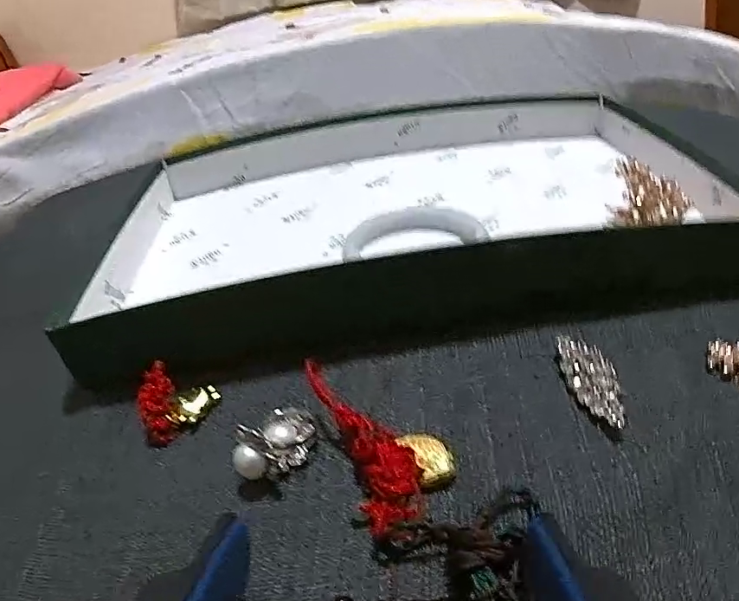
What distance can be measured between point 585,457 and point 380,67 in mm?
530

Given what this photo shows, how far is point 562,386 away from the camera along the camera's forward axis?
6.75 inches

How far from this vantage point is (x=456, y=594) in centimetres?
11.4

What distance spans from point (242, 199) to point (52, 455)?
0.21m

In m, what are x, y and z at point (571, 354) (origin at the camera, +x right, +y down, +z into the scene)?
(0.070, 0.017, 0.177)

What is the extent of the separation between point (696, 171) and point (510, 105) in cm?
14.6

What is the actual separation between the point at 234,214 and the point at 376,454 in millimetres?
226

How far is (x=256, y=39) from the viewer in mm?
920

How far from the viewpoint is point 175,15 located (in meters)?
1.77

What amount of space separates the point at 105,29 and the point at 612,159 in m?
2.14

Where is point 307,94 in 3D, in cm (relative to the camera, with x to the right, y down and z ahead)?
(-7.1, -23.9, 58.2)

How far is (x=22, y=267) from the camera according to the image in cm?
34.6

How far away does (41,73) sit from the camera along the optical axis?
1316 mm

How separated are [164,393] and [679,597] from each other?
178 mm

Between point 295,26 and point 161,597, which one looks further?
point 295,26

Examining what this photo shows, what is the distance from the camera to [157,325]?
18.9cm

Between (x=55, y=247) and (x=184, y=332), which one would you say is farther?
(x=55, y=247)

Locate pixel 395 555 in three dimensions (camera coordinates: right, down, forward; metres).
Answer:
(0.007, 0.067, 0.129)

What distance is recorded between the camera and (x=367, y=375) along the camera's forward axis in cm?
19.0

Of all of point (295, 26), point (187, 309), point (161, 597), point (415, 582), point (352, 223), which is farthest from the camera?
point (295, 26)

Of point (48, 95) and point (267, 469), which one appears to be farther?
point (48, 95)

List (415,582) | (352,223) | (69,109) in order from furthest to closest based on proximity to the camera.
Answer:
(69,109)
(352,223)
(415,582)

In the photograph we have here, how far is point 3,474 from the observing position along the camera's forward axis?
17.3cm
